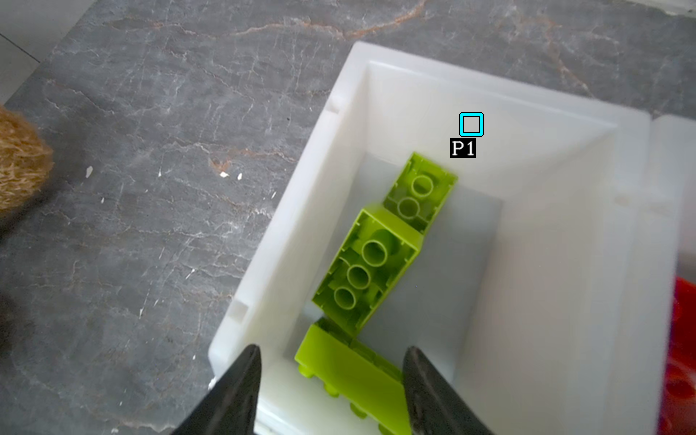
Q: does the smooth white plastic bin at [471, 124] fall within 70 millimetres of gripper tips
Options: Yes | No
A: No
